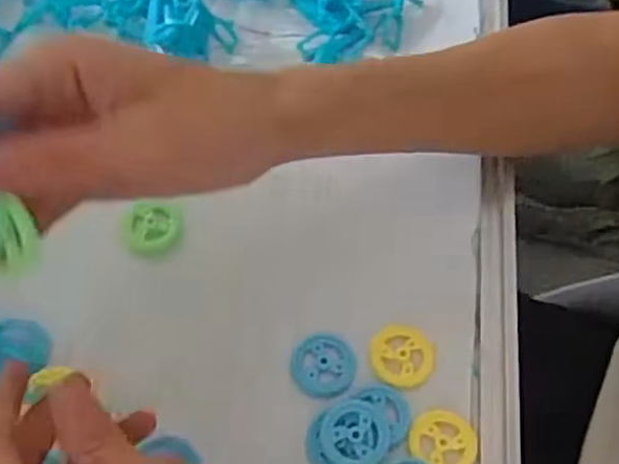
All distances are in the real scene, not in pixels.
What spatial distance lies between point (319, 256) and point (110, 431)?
6.58 inches

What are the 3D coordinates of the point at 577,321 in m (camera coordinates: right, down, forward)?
(0.190, 0.063, 0.518)

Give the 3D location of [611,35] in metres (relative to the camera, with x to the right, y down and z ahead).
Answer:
(0.152, -0.099, 0.371)

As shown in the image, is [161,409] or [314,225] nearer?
[161,409]

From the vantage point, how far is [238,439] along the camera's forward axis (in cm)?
34.2

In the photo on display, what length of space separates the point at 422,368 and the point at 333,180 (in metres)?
0.11

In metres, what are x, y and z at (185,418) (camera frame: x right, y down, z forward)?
(-0.058, 0.087, 0.342)

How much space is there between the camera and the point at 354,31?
438 mm

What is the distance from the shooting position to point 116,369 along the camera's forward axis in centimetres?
34.3

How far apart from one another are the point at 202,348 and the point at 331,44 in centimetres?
19.5

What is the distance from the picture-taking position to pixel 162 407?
0.34 meters

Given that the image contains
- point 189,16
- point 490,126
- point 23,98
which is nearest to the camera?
point 23,98

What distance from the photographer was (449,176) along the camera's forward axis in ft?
1.30

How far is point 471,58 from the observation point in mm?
348

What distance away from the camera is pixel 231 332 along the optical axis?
36.6 centimetres

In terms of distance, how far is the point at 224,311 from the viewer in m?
0.37

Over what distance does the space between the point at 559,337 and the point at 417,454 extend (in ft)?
0.72

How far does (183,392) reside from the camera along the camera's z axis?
0.35 m

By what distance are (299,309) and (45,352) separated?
0.405ft

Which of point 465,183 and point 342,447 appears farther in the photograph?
point 465,183

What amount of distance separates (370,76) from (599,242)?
63.3 centimetres

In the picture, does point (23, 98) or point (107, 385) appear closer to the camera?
point (23, 98)

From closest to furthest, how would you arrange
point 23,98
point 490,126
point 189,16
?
1. point 23,98
2. point 490,126
3. point 189,16
